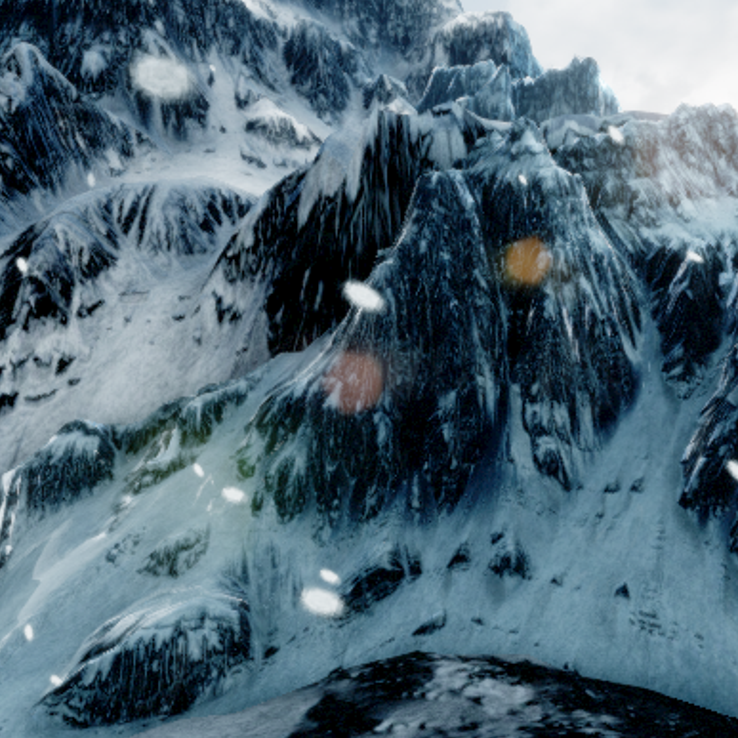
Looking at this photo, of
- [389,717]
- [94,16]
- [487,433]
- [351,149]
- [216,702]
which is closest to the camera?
[389,717]

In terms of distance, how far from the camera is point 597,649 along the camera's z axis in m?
3.28

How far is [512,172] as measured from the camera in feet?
19.5

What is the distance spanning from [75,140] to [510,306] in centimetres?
978

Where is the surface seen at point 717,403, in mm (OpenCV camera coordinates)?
(2566, 253, 4204)

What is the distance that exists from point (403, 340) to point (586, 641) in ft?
8.99

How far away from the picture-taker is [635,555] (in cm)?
368

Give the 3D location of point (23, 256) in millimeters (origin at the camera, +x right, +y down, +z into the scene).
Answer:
(-3718, -1278, 7212)

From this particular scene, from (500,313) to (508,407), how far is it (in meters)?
0.93

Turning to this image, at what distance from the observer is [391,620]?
3954 mm

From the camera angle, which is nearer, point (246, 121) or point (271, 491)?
point (271, 491)

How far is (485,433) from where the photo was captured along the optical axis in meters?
4.75

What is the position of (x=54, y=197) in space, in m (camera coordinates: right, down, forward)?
(-4.82, -2.73, 10.10)

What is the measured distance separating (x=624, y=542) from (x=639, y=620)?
562mm

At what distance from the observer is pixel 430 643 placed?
374 cm

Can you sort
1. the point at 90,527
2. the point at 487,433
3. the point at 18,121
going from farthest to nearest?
the point at 18,121 → the point at 90,527 → the point at 487,433

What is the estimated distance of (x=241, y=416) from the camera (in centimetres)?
588

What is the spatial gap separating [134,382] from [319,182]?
2.88 metres

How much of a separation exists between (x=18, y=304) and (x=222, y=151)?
410 inches

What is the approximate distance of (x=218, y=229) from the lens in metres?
9.51

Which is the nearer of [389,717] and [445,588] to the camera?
[389,717]

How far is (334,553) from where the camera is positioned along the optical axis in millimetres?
4481

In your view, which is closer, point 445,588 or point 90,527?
point 445,588
